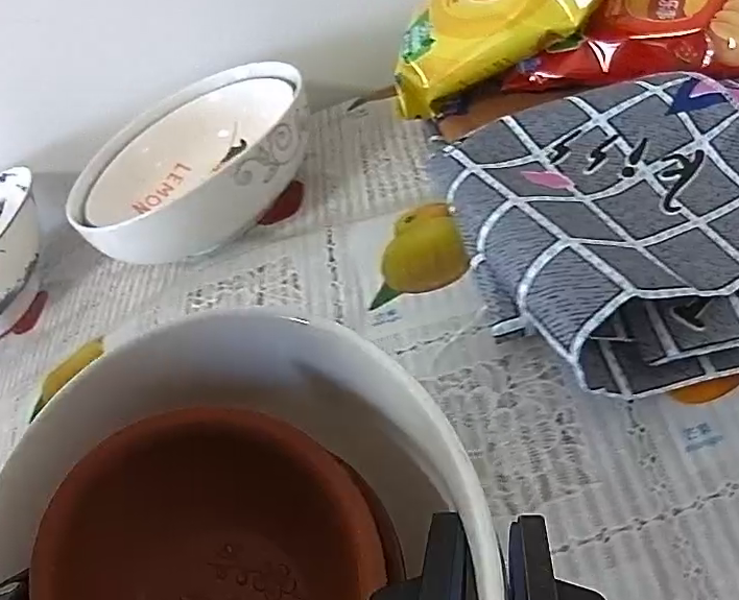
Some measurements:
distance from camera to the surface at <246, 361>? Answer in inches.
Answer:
5.2 in
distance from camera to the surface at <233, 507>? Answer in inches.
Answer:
4.9 in
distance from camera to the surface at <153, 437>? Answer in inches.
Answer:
4.9 in
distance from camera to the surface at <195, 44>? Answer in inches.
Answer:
20.2 in
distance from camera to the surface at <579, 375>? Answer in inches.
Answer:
9.1 in
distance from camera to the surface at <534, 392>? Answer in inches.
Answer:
10.8 in
